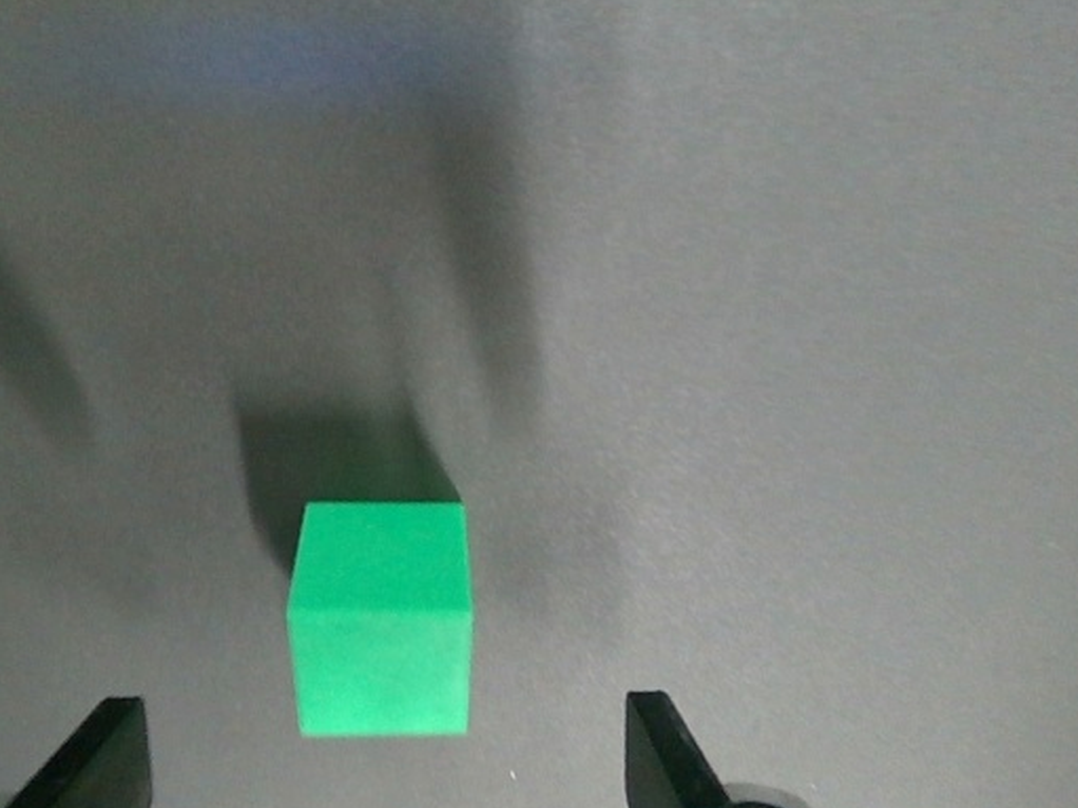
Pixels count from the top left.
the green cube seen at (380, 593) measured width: 0.035m.
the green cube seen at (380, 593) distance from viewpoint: 0.158m.
